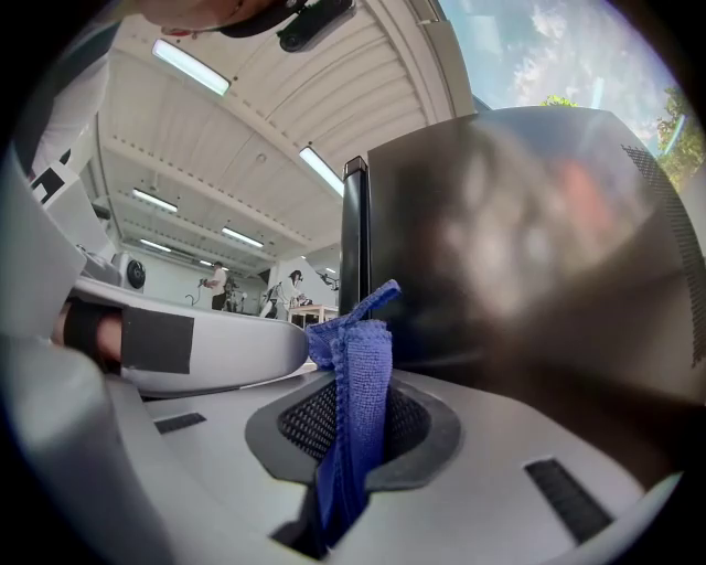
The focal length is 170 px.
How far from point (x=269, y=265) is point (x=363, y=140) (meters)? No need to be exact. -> About 5.35 m.
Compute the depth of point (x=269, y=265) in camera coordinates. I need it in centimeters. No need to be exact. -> About 593 cm from the camera.
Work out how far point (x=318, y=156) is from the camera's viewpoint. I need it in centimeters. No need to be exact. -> Close to 205 cm.
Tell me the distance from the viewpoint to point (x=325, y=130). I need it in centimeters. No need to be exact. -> Approximately 193 cm.
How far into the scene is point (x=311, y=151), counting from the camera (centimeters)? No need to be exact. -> I'd estimate 195 cm.
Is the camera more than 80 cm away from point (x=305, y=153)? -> Yes
